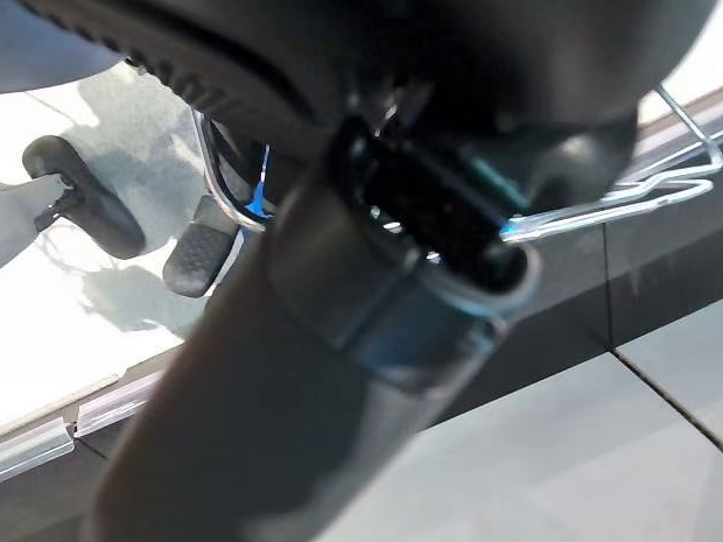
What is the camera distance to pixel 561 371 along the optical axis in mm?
576

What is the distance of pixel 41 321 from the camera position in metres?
0.553

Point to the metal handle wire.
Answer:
(675,189)

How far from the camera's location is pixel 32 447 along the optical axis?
0.501m

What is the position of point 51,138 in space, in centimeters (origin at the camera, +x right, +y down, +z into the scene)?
(-38.7, -16.6, 44.2)

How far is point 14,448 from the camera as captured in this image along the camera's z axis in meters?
0.503

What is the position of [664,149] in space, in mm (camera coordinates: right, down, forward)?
(390, -156, 447)

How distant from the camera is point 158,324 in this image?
22.84 inches

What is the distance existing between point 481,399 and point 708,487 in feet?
0.947

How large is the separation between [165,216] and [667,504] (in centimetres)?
74.9

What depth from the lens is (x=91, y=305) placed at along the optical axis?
1.814 ft

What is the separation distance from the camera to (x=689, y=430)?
442 mm

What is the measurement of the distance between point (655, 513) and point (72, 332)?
86.4cm

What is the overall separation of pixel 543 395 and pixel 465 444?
150 millimetres

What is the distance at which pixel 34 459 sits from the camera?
1.648 ft
